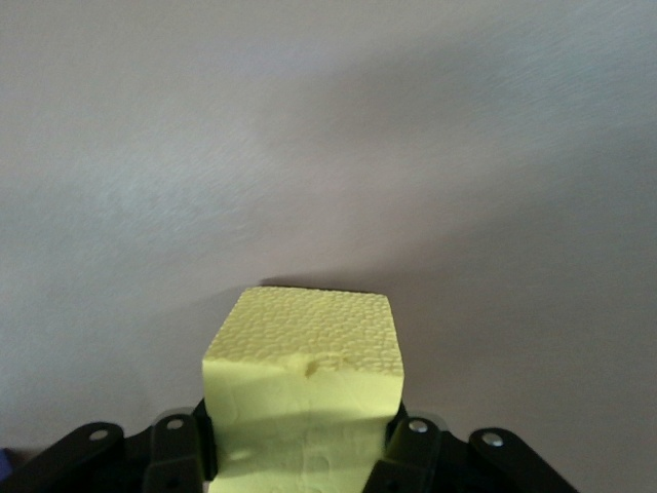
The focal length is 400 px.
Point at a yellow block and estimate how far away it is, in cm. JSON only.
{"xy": [304, 372], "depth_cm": 11.6}
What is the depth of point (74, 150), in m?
0.17
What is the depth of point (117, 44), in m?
0.15
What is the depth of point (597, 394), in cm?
18.4
